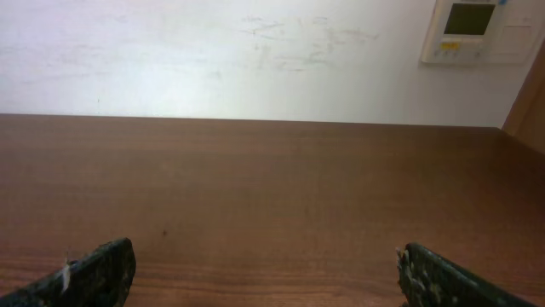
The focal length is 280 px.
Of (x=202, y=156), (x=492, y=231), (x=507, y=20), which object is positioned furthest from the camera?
(x=507, y=20)

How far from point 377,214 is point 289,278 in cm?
15.9

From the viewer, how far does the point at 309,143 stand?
53.9 cm

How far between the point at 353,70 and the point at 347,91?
0.153 feet

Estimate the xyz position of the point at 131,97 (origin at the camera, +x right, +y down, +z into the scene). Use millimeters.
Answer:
(-302, -121, 600)

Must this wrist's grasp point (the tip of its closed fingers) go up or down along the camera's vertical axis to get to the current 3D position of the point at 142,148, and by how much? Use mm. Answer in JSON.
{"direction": "up", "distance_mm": 42}

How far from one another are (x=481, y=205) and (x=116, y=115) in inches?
27.87

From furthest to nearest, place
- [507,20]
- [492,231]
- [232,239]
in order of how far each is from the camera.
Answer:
1. [507,20]
2. [492,231]
3. [232,239]

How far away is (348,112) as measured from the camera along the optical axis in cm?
62.7

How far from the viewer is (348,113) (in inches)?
24.73

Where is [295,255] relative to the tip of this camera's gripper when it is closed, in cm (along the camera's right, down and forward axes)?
(2.8, 7.8, 21.1)

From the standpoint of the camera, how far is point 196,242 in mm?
316

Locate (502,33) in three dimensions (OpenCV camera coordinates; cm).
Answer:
(45.3, -23.2, 53.3)

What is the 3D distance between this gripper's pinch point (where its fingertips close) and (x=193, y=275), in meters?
0.219

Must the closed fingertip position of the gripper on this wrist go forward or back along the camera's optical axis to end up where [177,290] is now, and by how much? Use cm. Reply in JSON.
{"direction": "forward", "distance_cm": 16.9}

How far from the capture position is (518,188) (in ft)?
1.428

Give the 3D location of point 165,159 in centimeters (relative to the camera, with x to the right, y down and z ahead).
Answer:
(-17.7, 1.0, 46.8)

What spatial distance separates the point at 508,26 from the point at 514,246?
43.8 cm

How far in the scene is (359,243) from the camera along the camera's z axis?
32.4 centimetres

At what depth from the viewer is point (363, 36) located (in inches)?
21.45

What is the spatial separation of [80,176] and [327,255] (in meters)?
0.376

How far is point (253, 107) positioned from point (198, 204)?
0.993ft

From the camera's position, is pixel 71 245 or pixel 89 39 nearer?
pixel 71 245

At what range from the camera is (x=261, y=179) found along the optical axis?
429 mm

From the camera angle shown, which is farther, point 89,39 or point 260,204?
point 89,39

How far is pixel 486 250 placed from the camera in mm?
322

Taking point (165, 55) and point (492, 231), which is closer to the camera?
point (492, 231)
